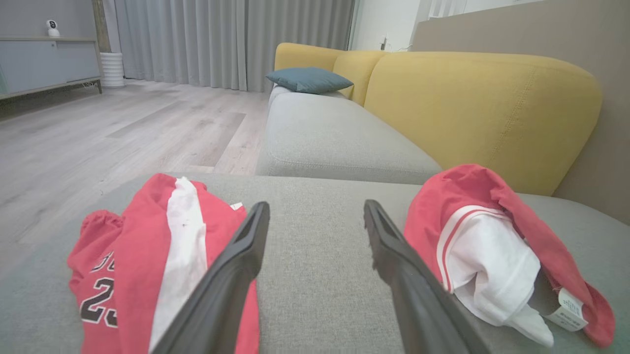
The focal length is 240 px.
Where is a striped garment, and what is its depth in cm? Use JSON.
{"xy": [143, 246], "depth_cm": 19.6}
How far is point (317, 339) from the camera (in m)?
0.198
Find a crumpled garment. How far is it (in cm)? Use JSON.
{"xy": [482, 246], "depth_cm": 22.4}
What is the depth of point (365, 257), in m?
0.280
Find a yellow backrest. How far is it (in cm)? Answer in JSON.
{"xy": [482, 108], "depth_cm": 65.2}
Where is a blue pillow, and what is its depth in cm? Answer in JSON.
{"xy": [307, 79], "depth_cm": 160.0}
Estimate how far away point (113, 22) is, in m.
2.833
